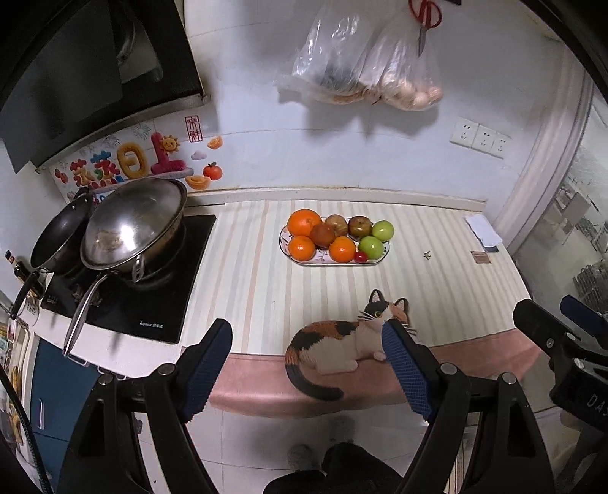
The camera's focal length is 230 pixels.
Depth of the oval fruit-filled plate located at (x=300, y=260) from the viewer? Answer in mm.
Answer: 523
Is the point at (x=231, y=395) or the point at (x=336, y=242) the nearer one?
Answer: point at (x=231, y=395)
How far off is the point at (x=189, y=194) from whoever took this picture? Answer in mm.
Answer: 669
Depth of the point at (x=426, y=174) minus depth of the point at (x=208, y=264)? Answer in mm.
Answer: 88
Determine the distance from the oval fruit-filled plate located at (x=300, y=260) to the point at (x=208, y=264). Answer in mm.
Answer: 233
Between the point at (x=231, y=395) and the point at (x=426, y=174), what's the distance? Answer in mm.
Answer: 785
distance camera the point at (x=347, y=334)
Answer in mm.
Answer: 442
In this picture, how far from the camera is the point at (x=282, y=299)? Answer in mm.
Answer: 491
